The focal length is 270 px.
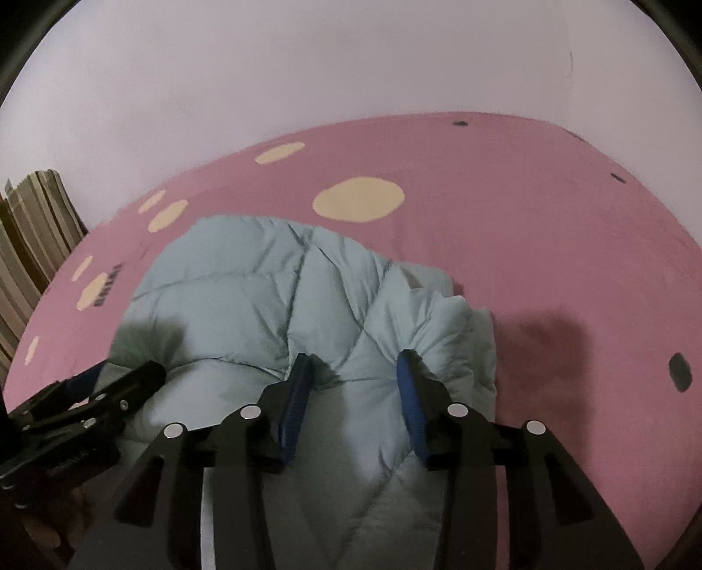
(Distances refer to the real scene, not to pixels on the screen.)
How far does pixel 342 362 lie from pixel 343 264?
0.160 ft

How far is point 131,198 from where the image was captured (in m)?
0.67

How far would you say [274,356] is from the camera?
119mm

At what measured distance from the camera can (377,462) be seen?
84 millimetres

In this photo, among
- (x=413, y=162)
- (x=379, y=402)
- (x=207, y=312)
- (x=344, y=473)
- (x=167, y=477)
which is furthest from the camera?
(x=413, y=162)

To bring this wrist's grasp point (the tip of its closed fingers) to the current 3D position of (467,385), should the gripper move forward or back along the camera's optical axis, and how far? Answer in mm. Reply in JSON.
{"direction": "back", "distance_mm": 28}

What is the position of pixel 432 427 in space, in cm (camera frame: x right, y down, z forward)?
(2.3, 3.9, 7.0)

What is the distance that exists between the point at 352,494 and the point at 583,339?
179mm

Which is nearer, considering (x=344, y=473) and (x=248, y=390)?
(x=344, y=473)

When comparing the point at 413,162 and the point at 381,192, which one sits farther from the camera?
the point at 413,162

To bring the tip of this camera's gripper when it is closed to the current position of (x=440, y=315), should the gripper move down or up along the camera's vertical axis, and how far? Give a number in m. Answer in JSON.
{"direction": "up", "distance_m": 0.027}

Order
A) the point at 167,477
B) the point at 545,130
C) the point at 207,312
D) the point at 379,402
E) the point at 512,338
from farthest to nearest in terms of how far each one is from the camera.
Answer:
the point at 545,130 → the point at 512,338 → the point at 207,312 → the point at 379,402 → the point at 167,477

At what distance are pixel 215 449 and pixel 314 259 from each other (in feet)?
0.33

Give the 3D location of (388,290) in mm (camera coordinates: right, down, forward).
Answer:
(16, -2, 125)

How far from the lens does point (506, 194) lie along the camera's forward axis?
0.27m

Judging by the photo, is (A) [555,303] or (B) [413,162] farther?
(B) [413,162]

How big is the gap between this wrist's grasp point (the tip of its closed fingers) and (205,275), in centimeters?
10.1

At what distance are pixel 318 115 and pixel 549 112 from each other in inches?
26.37

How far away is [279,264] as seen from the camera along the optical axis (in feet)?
0.45

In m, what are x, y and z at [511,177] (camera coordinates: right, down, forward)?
(0.213, -0.159, 0.294)

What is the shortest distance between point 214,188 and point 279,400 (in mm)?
505

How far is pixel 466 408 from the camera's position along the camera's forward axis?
0.243ft

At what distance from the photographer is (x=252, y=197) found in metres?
0.37

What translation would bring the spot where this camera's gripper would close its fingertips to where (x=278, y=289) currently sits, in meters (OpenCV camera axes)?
(-0.039, -0.039, 0.003)

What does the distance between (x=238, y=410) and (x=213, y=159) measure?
79.3 cm

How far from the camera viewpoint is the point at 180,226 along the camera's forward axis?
37.6cm

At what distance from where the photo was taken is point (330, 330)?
121 mm
